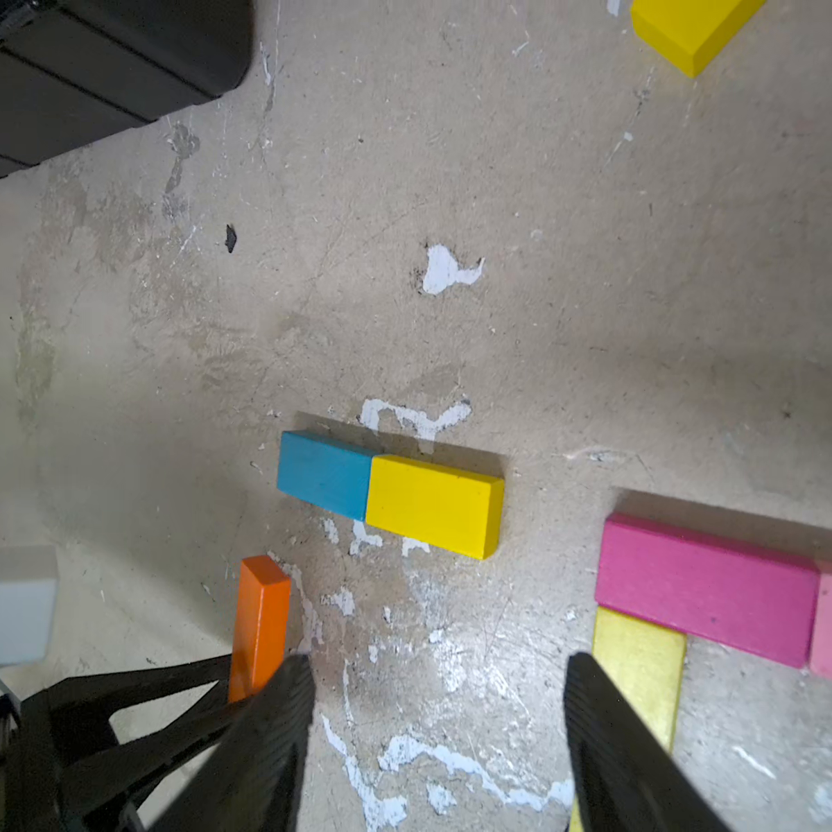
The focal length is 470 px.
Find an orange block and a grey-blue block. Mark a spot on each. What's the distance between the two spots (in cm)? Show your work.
Orange block: pixel (263, 582), depth ≈ 21.5 cm
Grey-blue block: pixel (322, 466), depth ≈ 23.0 cm
Difference across the image ≈ 5.4 cm
Depth difference = 23.0 − 21.5 = 1.5 cm
Straight-line distance = √(difference across the image² + depth difference²) = √(5.4² + 1.5²) = 5.6 cm
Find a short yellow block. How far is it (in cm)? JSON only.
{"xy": [637, 648], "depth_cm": 16.0}
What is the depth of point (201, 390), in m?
0.302
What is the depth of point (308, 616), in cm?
25.6
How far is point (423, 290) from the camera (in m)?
0.218
